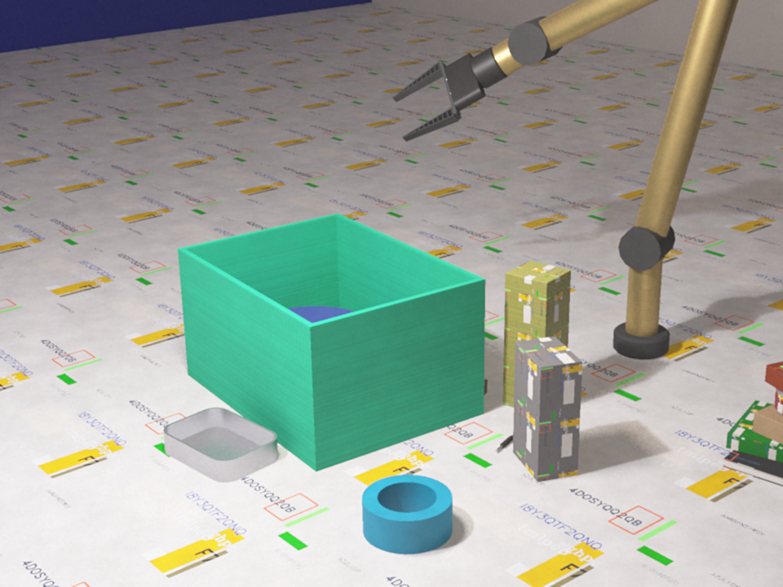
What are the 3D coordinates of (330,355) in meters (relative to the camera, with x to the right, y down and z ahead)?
(-0.083, 0.084, 1.720)

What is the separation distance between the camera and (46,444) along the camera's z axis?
6.083ft

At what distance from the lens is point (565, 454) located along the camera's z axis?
172.7cm

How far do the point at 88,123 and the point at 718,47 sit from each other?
2.30 meters

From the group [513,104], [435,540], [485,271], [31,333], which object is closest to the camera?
[435,540]

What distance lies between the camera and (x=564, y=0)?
495.9cm

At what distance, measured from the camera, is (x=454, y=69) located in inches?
86.12

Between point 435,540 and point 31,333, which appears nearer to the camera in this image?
point 435,540

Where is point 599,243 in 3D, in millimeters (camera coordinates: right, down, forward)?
(436, -105, 2654)

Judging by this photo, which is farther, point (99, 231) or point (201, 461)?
point (99, 231)

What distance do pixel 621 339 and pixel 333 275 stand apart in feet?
1.64

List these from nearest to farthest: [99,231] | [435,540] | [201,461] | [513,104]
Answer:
[435,540], [201,461], [99,231], [513,104]

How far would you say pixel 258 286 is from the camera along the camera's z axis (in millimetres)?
2091

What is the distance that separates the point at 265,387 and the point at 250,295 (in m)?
0.14

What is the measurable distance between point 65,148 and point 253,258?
1576 mm

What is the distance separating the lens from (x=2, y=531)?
5.362 feet

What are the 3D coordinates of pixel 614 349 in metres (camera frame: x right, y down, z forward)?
(0.376, 0.094, 2.131)

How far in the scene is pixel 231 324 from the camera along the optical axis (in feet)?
6.20

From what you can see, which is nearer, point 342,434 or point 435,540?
point 435,540

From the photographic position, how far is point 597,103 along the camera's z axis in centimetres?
386.4

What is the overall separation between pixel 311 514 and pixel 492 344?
0.62 m

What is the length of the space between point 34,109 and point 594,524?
2.80m

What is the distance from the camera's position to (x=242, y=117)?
3766 millimetres
